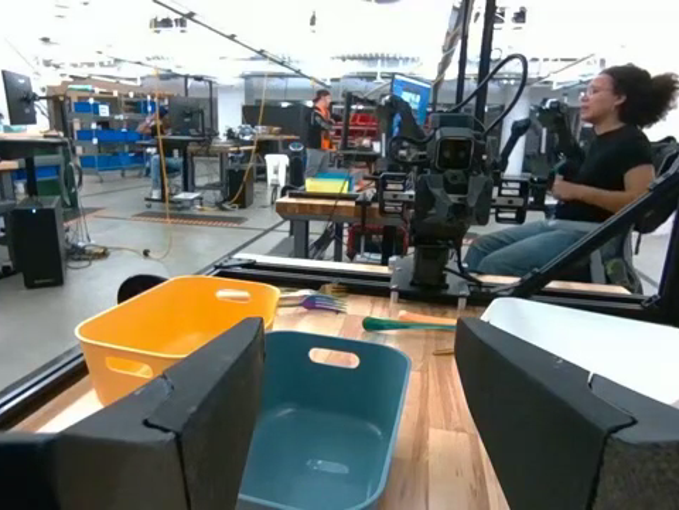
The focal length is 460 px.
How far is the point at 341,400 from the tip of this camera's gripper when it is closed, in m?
0.34

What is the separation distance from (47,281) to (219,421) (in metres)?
3.76

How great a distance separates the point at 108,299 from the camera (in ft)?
9.91

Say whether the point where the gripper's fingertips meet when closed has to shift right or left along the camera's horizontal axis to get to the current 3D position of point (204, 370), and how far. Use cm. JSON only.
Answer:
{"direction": "left", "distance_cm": 2.9}

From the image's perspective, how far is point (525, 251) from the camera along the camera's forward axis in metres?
1.92

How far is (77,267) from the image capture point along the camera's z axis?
11.817 feet

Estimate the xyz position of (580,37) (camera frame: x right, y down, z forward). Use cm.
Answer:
(231.8, -209.0, 446.4)

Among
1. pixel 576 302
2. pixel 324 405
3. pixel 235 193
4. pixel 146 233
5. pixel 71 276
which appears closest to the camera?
pixel 324 405

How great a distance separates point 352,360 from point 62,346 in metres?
2.42

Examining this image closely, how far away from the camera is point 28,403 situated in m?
0.41

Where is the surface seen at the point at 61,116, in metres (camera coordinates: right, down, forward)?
(-2.787, -1.383, 4.474)

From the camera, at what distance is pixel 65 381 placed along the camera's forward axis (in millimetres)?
458

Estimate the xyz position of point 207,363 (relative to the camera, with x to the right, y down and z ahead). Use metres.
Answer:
(-0.023, 0.019, 0.078)

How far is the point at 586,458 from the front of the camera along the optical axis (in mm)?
64

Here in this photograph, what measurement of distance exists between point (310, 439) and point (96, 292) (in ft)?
10.48

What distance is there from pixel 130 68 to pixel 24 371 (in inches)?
162.06

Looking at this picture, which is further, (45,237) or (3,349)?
(45,237)

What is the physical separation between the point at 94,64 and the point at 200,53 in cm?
120.3

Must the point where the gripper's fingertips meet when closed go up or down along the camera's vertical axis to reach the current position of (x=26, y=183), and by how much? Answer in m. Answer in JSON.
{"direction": "up", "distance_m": 0.623}

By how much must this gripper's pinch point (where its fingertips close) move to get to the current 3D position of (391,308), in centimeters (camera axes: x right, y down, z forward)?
(7.4, 6.4, 61.6)

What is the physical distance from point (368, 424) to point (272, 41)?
5.22 meters

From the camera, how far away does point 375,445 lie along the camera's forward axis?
397 millimetres

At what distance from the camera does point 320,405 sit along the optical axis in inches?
17.11

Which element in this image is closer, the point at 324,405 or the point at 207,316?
the point at 324,405

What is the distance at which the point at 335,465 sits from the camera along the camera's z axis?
0.37 m

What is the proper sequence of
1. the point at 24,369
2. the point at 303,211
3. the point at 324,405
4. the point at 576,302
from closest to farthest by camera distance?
the point at 324,405 → the point at 576,302 → the point at 303,211 → the point at 24,369

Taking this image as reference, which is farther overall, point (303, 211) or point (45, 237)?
point (45, 237)
